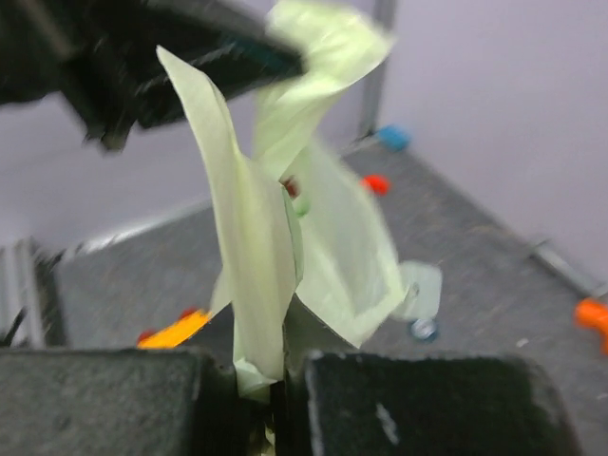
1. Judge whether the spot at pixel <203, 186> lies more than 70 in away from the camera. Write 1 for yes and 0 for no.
0
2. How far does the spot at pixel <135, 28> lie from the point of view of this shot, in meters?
The camera is 0.16 m from the spot at pixel <135, 28>.
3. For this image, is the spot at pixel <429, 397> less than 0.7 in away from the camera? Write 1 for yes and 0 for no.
0
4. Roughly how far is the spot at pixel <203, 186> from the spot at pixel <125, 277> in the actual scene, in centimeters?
~26 cm
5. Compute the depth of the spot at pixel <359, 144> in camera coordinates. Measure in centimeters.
Roughly 88 cm.
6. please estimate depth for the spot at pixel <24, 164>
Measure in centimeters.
The depth is 60 cm.
